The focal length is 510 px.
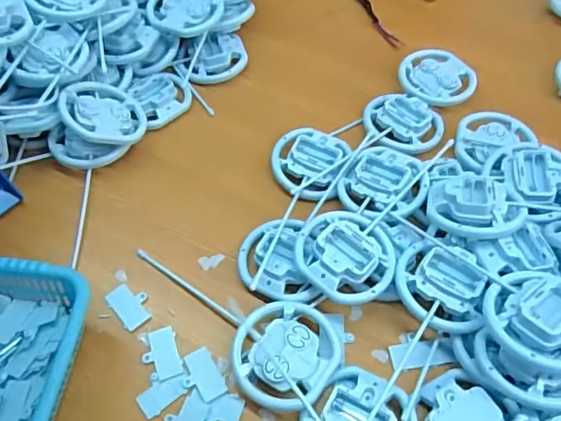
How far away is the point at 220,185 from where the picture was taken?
0.650 metres

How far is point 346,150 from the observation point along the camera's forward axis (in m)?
0.653

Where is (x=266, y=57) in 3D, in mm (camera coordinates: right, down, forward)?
(-21, -233, 779)

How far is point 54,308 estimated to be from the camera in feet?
1.681

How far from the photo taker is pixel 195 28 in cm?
72.4

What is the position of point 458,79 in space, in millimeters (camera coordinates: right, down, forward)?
(251, -185, 722)

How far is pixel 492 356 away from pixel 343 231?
0.185 metres

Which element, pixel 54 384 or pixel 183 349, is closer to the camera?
pixel 54 384

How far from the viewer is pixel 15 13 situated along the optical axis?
2.026 feet

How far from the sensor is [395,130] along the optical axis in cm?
66.7

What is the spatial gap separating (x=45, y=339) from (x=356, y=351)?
30.6 cm

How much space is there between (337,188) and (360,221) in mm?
64

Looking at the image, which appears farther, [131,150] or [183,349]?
[131,150]

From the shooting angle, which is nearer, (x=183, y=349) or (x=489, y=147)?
(x=183, y=349)

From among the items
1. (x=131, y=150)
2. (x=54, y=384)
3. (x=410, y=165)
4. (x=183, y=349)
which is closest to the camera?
(x=54, y=384)

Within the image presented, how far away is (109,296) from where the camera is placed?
553mm

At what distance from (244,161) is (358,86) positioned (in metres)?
0.210

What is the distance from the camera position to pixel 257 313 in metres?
0.517

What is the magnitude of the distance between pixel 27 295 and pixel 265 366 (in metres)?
0.253

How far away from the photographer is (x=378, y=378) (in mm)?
487

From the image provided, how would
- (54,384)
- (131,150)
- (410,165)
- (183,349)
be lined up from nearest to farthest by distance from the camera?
(54,384) → (183,349) → (410,165) → (131,150)

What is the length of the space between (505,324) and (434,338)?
0.086m

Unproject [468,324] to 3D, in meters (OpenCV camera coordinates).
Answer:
(0.182, 0.111, 0.496)
